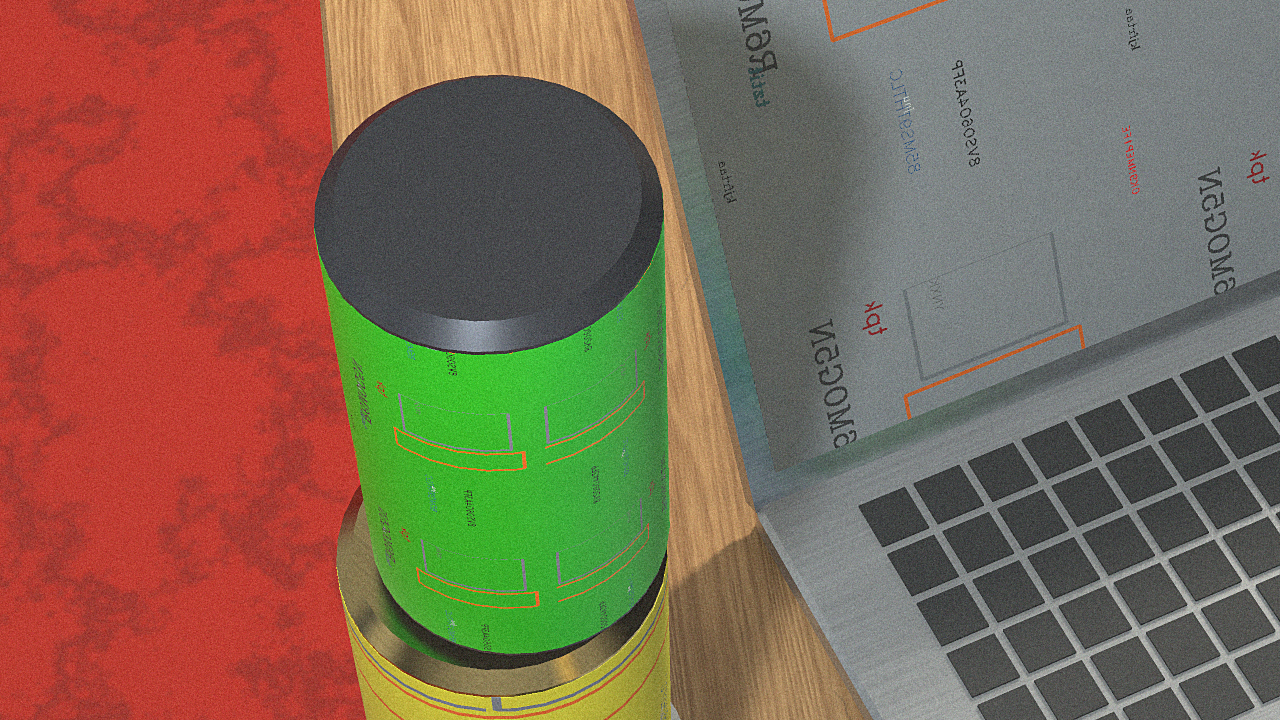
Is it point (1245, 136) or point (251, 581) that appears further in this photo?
point (251, 581)

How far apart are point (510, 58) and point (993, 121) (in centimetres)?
21.3

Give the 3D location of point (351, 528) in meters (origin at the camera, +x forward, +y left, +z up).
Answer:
(0.643, 0.064, -0.038)

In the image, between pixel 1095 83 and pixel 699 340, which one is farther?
pixel 699 340

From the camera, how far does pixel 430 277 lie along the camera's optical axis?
0.530 m

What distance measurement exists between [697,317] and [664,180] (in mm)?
58

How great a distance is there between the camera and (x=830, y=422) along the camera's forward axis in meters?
0.883

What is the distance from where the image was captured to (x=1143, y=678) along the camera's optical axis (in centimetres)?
84.9

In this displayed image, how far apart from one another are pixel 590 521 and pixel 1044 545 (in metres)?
0.324

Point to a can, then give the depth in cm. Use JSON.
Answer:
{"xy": [503, 357], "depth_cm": 52.6}

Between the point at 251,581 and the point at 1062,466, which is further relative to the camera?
the point at 251,581

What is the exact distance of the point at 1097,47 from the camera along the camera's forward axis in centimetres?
86.6

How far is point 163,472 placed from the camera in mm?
1761

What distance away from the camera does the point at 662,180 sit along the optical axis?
0.977 m

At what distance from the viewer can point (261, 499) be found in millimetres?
1748

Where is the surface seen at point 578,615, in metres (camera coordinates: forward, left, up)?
(0.610, 0.013, -0.054)

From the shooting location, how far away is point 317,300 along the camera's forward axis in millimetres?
1832

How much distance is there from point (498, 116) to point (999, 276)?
0.362 metres
